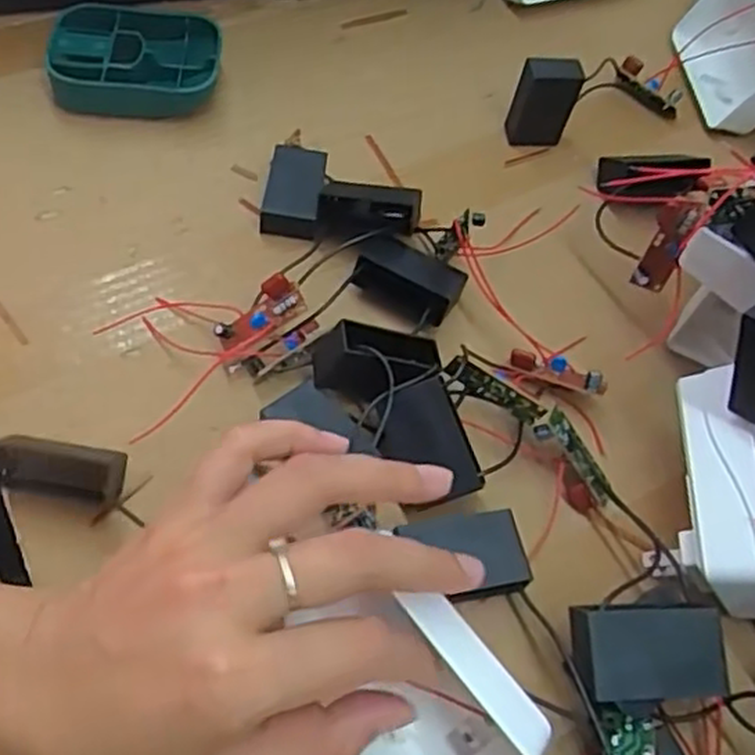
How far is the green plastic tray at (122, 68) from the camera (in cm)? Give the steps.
Edges: (44, 55), (219, 70)
True size ~ 9.9 cm
Size in pixels = sqrt((219 - 44)**2 + (70 - 55)**2) = 176 px
Focal length ~ 790 px
Distance = focal length * true size / size in pixels = 790 * 9.9 / 176 = 44.4 cm
